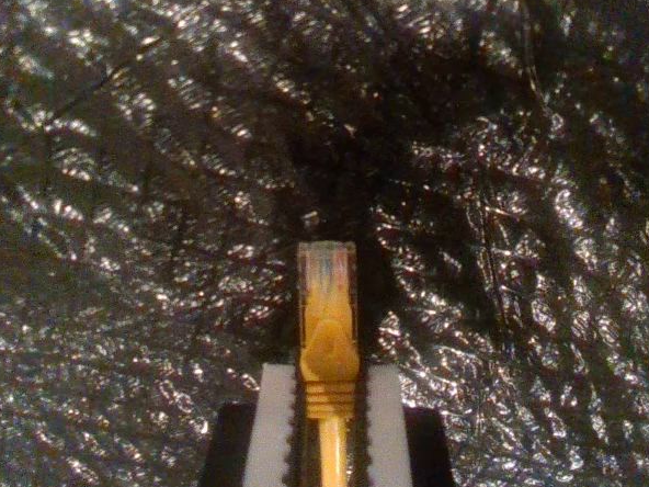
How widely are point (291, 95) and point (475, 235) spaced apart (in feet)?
0.162

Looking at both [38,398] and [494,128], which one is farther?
[38,398]

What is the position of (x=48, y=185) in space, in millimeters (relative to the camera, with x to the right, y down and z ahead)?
(-53, -11, 130)

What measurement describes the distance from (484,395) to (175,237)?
0.082 metres

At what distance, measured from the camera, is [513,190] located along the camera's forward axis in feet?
0.454

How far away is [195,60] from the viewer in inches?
4.75

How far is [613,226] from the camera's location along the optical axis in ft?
0.477

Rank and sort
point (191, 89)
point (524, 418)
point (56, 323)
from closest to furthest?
point (191, 89) → point (56, 323) → point (524, 418)

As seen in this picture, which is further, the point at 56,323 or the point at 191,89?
the point at 56,323

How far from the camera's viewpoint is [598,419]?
0.554 feet

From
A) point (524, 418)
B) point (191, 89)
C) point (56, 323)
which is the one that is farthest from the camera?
point (524, 418)

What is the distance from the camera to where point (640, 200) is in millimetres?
143

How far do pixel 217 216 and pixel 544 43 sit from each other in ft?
0.234

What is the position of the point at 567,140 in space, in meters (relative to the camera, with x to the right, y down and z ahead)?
(0.049, -0.021, 0.135)

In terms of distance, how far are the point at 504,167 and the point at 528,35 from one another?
2.6 centimetres

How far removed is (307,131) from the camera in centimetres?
12.8

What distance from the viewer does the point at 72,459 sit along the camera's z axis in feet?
0.527

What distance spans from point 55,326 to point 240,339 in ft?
0.128

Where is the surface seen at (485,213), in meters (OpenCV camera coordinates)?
(0.034, -0.006, 0.140)

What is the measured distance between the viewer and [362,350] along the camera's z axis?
0.502 ft

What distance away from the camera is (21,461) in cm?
16.0
